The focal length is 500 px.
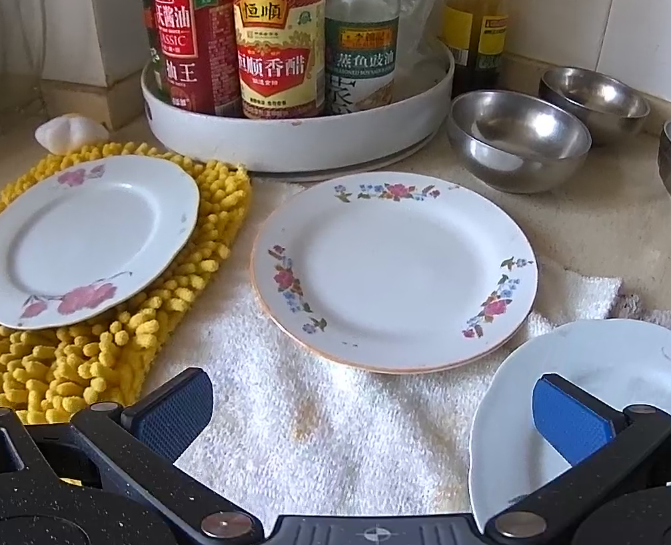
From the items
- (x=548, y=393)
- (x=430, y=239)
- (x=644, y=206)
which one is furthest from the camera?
(x=644, y=206)

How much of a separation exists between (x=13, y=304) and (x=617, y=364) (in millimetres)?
363

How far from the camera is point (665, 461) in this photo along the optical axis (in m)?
0.08

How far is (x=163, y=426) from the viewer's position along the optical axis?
0.381 feet

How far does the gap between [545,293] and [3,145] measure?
54.8 cm

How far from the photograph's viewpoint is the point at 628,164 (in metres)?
0.42

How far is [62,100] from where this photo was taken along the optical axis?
464 millimetres

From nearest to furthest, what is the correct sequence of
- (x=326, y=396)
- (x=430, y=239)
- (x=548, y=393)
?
(x=548, y=393), (x=326, y=396), (x=430, y=239)

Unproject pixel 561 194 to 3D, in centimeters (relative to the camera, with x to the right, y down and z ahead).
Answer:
(18.3, -6.4, 37.7)

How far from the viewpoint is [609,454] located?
0.244 feet

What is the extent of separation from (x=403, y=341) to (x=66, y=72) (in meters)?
0.45

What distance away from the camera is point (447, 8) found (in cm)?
43.9

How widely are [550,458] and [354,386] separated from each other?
10.4cm

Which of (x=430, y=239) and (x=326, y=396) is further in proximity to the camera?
(x=430, y=239)

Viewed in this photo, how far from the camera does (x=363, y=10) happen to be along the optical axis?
12.82 inches

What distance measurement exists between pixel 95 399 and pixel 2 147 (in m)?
0.39

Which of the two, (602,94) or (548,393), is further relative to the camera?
(602,94)

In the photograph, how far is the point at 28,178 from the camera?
37.2 centimetres

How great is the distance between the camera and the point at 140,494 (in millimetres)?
71

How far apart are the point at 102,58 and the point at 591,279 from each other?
47.1 centimetres

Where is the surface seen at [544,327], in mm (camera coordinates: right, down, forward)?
(115, 31, 260)

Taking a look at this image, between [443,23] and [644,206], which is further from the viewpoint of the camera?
[443,23]

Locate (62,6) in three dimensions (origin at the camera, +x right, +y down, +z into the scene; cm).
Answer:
(-28.0, -26.0, 39.6)
